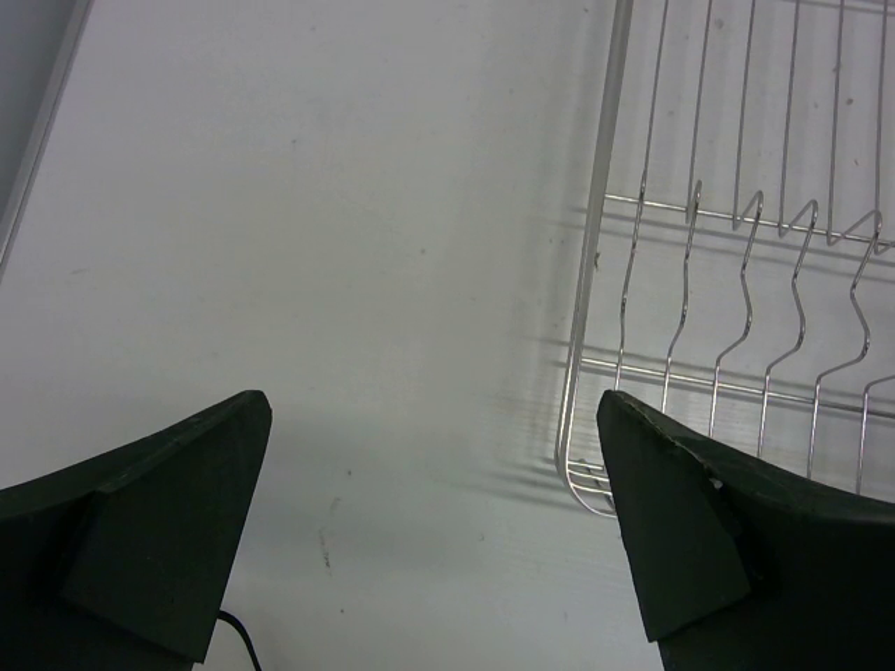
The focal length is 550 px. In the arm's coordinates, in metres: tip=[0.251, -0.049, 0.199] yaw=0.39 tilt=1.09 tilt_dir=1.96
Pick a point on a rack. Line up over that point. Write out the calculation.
Rack: at (788, 171)
Going straight down, the gripper lands at: (445, 435)
Offset right in the image ≈ 0.238 m
Offset up in the image ≈ 0.178 m
Image right, in the arm's axes = (cos(yaw), sin(yaw)) = (cos(0.39), sin(0.39)) = (0.925, 0.380)
Image up, in the arm's axes = (-sin(yaw), cos(yaw)) = (-0.380, 0.925)
Move = offset right × image right + offset up × image up = 0.238 × (0.925, 0.380) + 0.178 × (-0.380, 0.925) = (0.153, 0.255) m
New position = tip + move = (0.251, -0.049) + (0.153, 0.255) = (0.404, 0.206) m
Length of the move = √(0.153² + 0.255²) = 0.297 m
Lined up before the move (within 0.02 m)? 0.297 ≥ 0.02, so no
